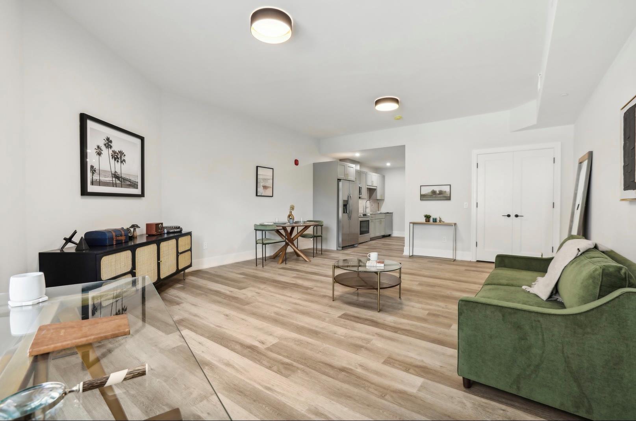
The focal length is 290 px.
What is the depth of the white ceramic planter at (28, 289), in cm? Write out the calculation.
Edge pixels: (8, 296), (47, 296)
Physical span ≈ 19.2 cm
Span in pixels = 47 − 8 = 39 px
Depth = focal length × physical span / span in pixels = 290 × 19.2 / 39 = 142.8 cm
